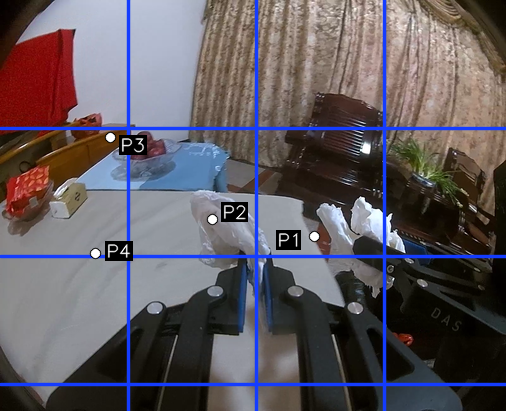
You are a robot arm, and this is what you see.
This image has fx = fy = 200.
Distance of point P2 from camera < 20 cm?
yes
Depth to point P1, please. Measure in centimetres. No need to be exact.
125 cm
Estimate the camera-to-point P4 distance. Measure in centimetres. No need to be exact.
29 cm
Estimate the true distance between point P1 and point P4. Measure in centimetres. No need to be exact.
121 cm
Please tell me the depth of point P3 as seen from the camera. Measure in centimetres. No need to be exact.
102 cm
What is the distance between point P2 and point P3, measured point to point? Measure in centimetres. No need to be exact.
143 cm
